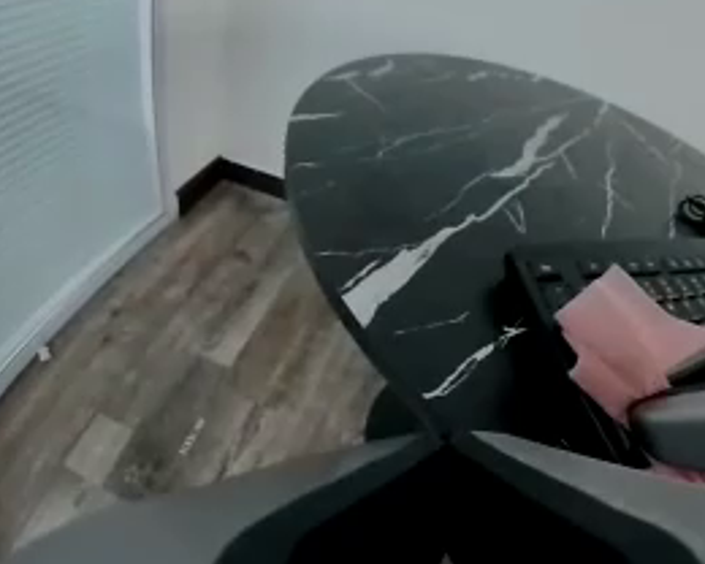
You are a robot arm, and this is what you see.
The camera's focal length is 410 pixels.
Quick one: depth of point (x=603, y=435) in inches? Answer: 5.8 inches
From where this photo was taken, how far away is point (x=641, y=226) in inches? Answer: 12.5 inches
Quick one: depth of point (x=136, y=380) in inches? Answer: 36.2 inches
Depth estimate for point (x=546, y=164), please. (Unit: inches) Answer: 14.4 inches
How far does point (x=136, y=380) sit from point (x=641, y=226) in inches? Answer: 39.5 inches
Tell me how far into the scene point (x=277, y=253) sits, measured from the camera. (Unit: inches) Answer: 50.5 inches
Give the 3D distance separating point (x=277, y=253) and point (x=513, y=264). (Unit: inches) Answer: 44.0 inches
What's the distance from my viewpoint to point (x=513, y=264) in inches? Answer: 8.4 inches
